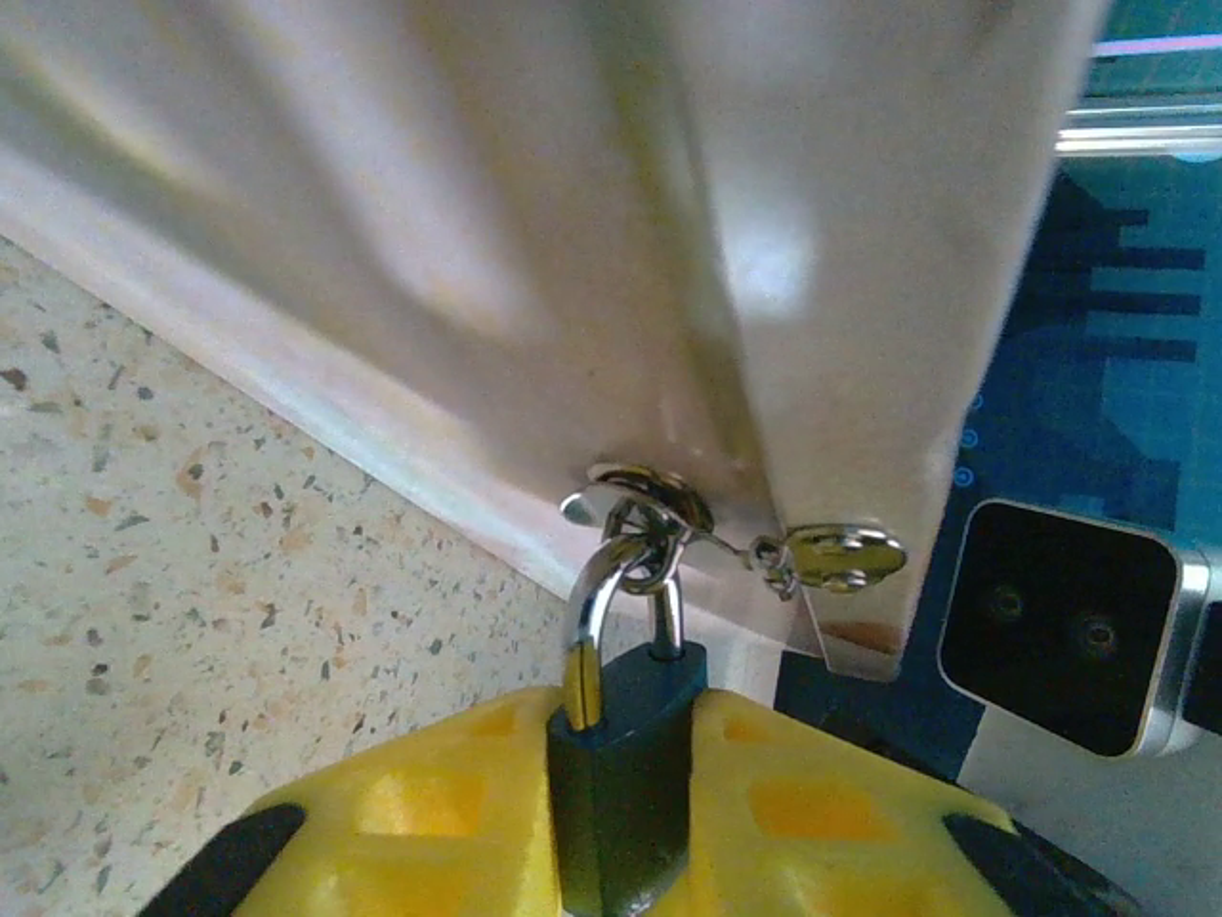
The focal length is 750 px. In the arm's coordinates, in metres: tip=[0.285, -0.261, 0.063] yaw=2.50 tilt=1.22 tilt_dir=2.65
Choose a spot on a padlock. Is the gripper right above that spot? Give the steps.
Padlock: at (621, 725)
Where the gripper would land: (291, 644)
Error right in the image: about -0.011 m, ignoring height (the point only appears right of the landing spot because of the viewpoint)
Error up in the image: about 0.010 m, ignoring height (the point only appears below the landing spot because of the viewpoint)
Image right, in the arm's axes = (cos(yaw), sin(yaw)) = (cos(2.50), sin(2.50)) = (-0.801, 0.598)
Image up, in the arm's axes = (-sin(yaw), cos(yaw)) = (-0.598, -0.801)
Move = error right * image right + error up * image up = -0.011 * (-0.801, 0.598) + 0.010 * (-0.598, -0.801) = (0.003, -0.015) m
Goal = tip + move = (0.285, -0.261) + (0.003, -0.015) = (0.288, -0.276) m
Length of the move = sqrt(0.003^2 + (-0.015)^2) = 0.015 m
Lined up (within 0.02 m)? 0.015 < 0.02, so yes
